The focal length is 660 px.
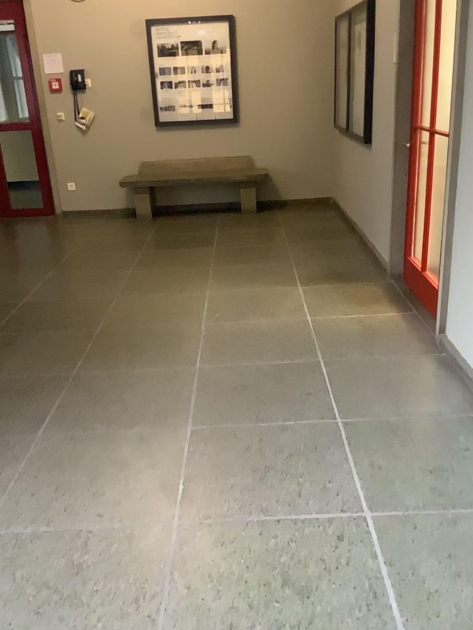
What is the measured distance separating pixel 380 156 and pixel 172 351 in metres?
2.24

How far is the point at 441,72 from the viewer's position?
3333 mm

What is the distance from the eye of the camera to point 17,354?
155 inches

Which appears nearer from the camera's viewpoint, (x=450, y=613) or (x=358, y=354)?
(x=450, y=613)

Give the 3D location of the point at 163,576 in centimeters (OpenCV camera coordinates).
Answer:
(-23, 84, 209)

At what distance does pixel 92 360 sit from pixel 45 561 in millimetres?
1693

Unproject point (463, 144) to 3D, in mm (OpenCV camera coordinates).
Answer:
(1068, -805, 3091)

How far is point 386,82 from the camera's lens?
469 cm

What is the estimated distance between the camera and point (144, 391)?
11.0 ft

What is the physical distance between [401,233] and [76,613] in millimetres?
3205

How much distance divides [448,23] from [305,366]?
1.85 meters

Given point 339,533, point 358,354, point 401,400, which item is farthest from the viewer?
point 358,354

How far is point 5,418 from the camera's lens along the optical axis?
3.16 meters

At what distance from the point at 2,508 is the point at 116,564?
0.60 metres

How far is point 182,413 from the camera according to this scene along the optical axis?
10.3 ft

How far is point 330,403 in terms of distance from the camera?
3137 mm

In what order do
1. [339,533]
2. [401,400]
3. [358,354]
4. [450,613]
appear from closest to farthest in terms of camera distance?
[450,613] < [339,533] < [401,400] < [358,354]

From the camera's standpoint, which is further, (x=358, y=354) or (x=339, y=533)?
(x=358, y=354)

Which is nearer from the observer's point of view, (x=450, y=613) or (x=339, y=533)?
(x=450, y=613)

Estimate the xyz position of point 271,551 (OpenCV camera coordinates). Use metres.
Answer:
(0.12, 0.79, 2.16)

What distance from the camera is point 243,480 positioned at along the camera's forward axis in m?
2.57

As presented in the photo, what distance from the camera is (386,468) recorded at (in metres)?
2.58

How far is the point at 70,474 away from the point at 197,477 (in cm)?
53
